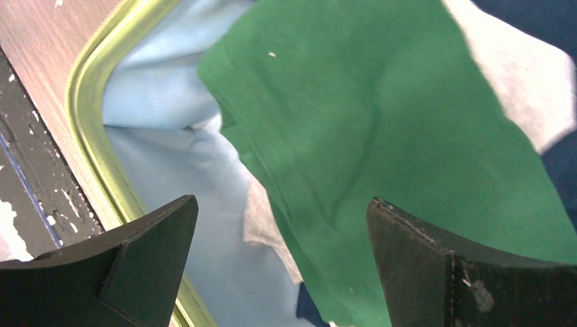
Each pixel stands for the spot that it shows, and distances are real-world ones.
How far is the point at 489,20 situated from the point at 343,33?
3.73 inches

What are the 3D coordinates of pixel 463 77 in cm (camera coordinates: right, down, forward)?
(10.7, -5.4, 17.5)

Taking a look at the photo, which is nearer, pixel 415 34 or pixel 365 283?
pixel 415 34

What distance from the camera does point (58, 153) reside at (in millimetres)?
342

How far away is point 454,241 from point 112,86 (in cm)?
22.3

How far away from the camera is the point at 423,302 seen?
3.53 inches

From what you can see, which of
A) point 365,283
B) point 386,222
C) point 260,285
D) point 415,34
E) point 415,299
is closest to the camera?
point 415,299

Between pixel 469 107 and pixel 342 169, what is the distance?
84mm

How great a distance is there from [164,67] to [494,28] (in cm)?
22.8

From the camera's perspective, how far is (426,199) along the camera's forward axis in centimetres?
18.1

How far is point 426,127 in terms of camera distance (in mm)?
179

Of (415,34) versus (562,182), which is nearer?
(415,34)

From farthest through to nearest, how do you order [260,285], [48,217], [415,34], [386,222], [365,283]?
[48,217]
[260,285]
[365,283]
[415,34]
[386,222]

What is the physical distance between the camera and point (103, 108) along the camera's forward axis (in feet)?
0.672

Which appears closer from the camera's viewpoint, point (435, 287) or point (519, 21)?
point (435, 287)

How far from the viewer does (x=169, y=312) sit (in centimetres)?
11.7

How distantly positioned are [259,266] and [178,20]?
0.199 metres

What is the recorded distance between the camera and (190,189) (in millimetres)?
248

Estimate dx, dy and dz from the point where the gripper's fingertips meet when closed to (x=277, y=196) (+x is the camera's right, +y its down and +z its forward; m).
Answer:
(-0.002, 0.003, 0.059)

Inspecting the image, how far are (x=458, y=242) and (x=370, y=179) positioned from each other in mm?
102

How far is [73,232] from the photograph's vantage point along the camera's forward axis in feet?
1.119

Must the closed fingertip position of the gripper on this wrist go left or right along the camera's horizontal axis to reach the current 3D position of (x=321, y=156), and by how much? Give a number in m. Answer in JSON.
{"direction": "right", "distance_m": 0.027}

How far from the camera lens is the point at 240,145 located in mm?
214

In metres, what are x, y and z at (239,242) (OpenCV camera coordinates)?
(-0.039, 0.066, 0.255)

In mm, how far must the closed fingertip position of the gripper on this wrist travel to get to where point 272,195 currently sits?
62

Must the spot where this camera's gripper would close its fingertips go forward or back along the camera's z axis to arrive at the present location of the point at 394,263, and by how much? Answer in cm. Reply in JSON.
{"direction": "back", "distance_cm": 3.7}

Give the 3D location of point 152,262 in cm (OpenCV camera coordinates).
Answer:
(-4.6, 3.3, 10.2)
